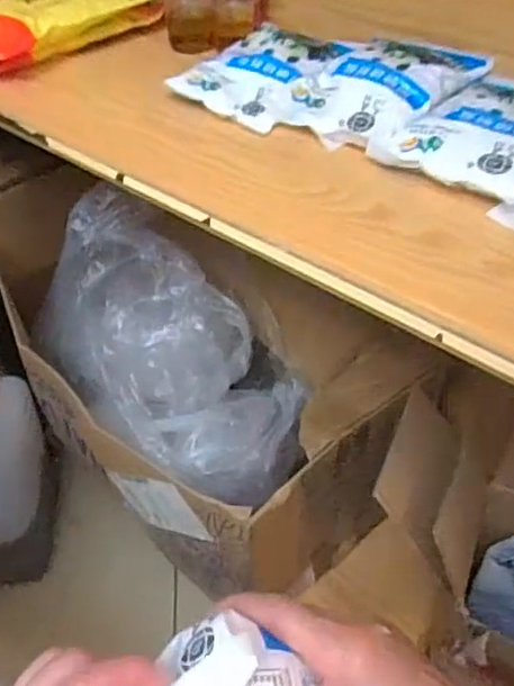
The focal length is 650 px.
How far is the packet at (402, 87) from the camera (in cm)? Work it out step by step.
Edge pixels: (327, 146), (484, 56)
Real size ≈ 15.5 cm
Size in pixels = sqrt((484 - 327)^2 + (146 - 56)^2) = 181 px
Depth = focal length * real size / size in pixels = 650 * 15.5 / 181 = 55.7 cm
